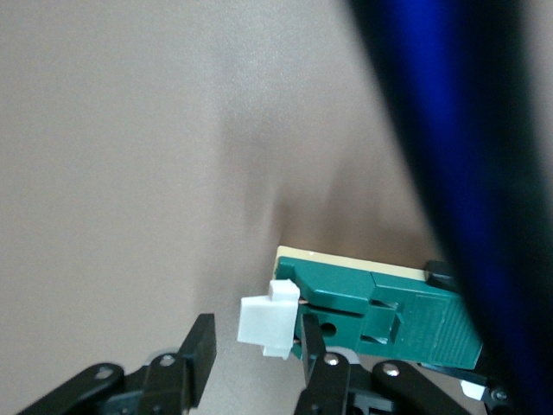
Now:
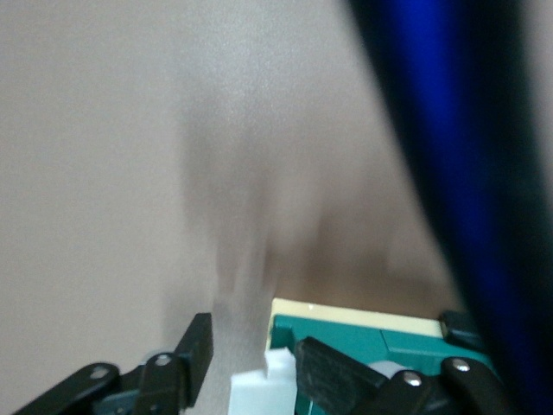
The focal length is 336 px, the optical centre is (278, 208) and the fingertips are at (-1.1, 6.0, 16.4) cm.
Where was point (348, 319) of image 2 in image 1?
[344, 263]
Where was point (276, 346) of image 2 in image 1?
[280, 277]
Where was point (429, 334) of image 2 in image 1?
[413, 277]
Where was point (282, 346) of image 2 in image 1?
[286, 278]
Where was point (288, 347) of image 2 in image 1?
[290, 279]
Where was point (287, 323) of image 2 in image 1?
[290, 263]
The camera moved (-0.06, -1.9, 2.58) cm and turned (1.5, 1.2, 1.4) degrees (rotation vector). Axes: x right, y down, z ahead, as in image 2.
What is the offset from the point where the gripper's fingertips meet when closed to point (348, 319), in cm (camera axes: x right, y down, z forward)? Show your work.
In image 1: (344, 263)
Lens distortion: small
With the camera's turn undone = (344, 263) rotated by (-1.5, -1.2, -1.4) degrees = (338, 270)
Parallax in y = 270 − 319 = -49 px
Pixels from centre = 270 − 208 = 62 px
Depth = (focal length × move down − pixels from centre × move ahead) / parallax = (336 × (-1.9) − 62 × 2.58) / (-49) = (-638.4 − 159.96) / (-49) = -798.36 / (-49) = 16.3 cm
Right of the camera = (x − centre x) × depth / focal length = (348 − 278) × 16.3 / 336 = 3.4 cm
Down from the camera = (y − centre y) × depth / focal length = (319 − 208) × 16.3 / 336 = 5.4 cm
From the fingertips = (right, down, depth) − fingertips = (3.4, 5.4, 16.3) − (-1.1, 6.0, 16.4) = (4.5, -0.6, -0.1) cm
Would closing now pinch that exact spot? maybe
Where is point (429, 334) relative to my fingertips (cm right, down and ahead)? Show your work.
In image 1: (413, 277)
Lens distortion: small
With the camera's turn undone = (413, 277) rotated by (-1.5, -1.2, -1.4) degrees = (407, 282)
Parallax in y = 282 − 334 = -52 px
Pixels from centre = 282 − 208 = 74 px
Depth = (focal length × move down − pixels from centre × move ahead) / parallax = (336 × (-1.9) − 74 × 2.58) / (-52) = (-638.4 − 190.92) / (-52) = -829.32 / (-52) = 15.9 cm
Right of the camera = (x − centre x) × depth / focal length = (429 − 278) × 15.9 / 336 = 7.1 cm
Down from the camera = (y − centre y) × depth / focal length = (334 − 208) × 15.9 / 336 = 6.0 cm
From the fingertips = (right, down, depth) − fingertips = (7.1, 6.0, 15.9) − (-1.1, 6.0, 16.4) = (8.2, 0.0, -0.5) cm
Would closing now pinch that exact spot? no
